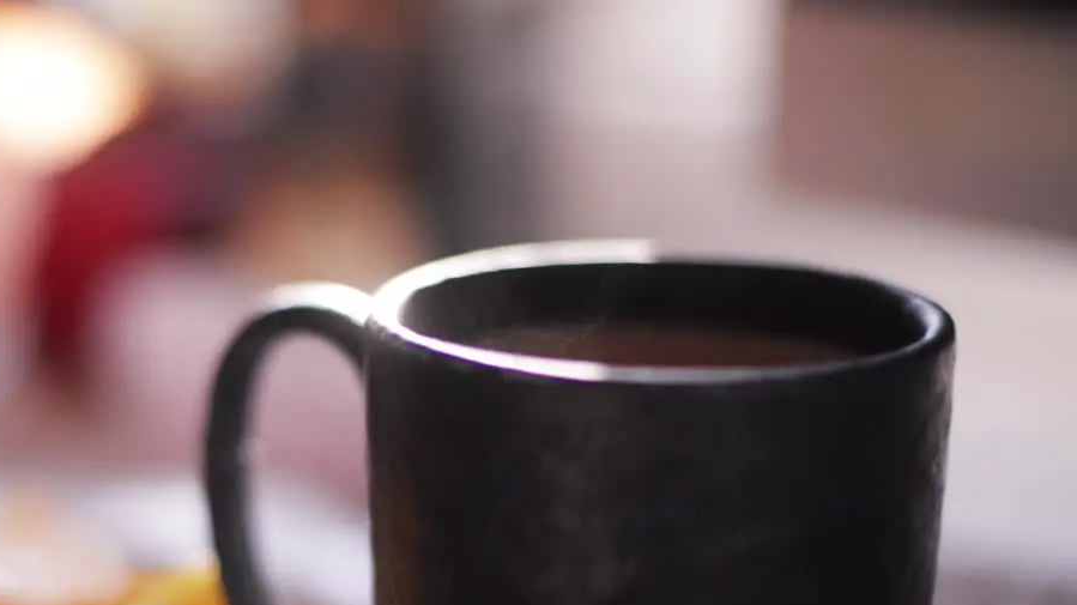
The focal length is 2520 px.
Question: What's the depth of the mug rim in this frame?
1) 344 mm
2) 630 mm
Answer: 1

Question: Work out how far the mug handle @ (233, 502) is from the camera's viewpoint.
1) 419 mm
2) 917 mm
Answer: 1

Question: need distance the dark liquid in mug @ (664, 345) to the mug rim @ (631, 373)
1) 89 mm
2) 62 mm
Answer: 2

